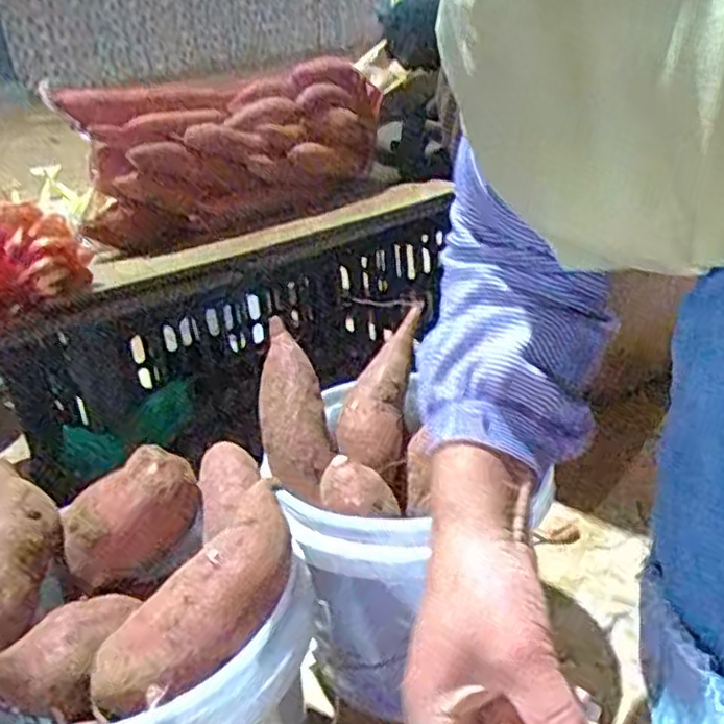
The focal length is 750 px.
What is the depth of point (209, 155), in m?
0.708
